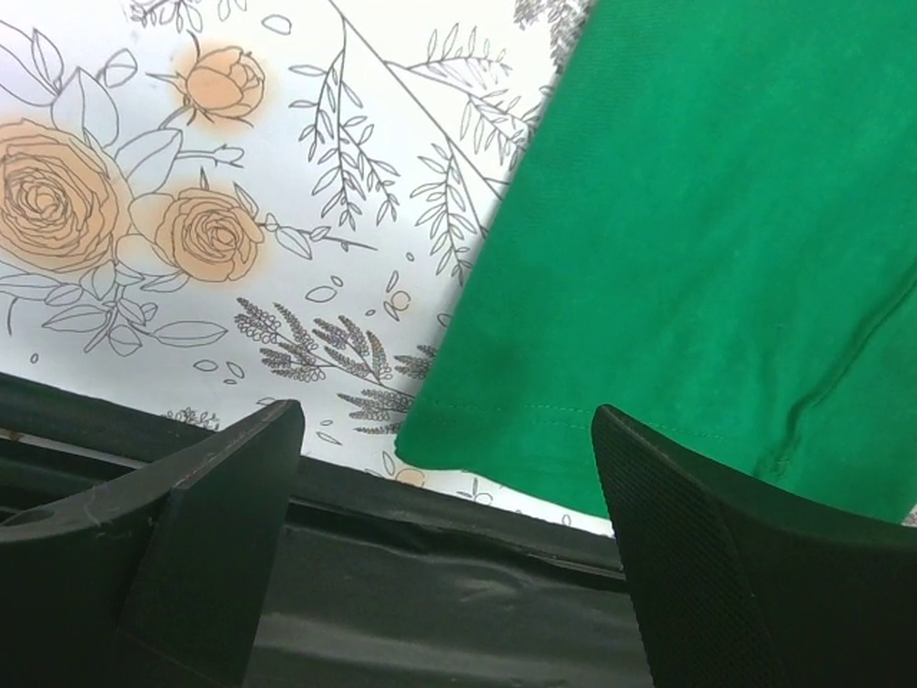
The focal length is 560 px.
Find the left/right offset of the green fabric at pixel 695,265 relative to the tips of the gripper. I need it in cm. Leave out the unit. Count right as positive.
8.1
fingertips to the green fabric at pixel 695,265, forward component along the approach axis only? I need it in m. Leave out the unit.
0.054
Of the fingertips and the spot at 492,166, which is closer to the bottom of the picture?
the fingertips
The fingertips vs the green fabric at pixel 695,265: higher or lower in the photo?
lower
